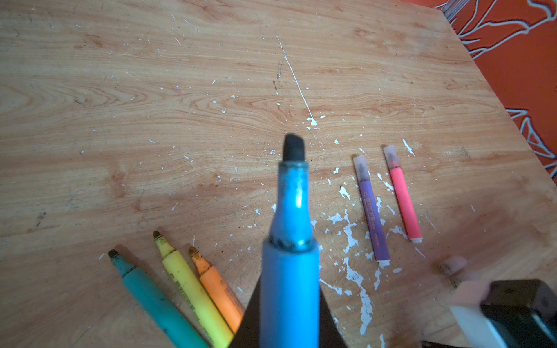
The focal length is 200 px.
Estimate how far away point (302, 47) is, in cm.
34.8
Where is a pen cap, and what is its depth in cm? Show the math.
Position in the image: (391, 156)
Endpoints: (388, 146), (394, 167)
Span in the image = √((394 - 388)² + (167 - 146)²) = 22 px
Real span ≈ 3.3 cm
Depth = focal length · real span / span in the image = 200 · 3.3 / 22 = 30.0 cm
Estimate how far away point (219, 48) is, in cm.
29.4
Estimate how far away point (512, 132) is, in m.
0.451
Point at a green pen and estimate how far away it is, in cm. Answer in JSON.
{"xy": [148, 294], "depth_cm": 16.2}
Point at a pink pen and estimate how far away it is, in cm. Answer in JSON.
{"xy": [401, 189], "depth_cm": 28.0}
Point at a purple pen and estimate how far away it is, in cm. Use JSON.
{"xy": [368, 197], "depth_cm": 25.8}
